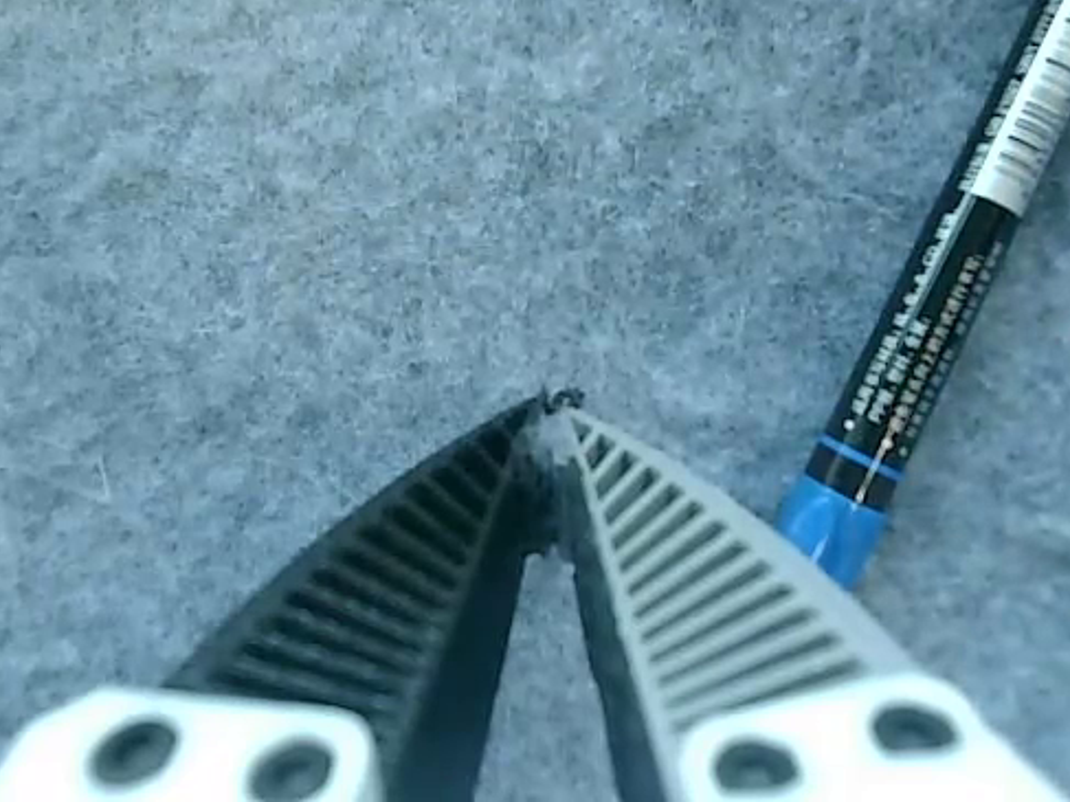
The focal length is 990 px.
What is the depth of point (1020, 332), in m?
0.134
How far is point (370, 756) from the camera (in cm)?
7.2
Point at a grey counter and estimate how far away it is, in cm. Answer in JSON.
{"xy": [209, 12], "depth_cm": 15.9}
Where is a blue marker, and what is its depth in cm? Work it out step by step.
Position in the image: (976, 220)
Opposite edges: (951, 173), (1024, 209)
Span in the image = √((1024 - 951)² + (209 - 173)²) = 81 px
Physical span ≈ 1.0 cm
Depth = focal length · physical span / span in the image = 990 · 1.0 / 81 = 12.2 cm
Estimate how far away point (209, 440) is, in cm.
14.9
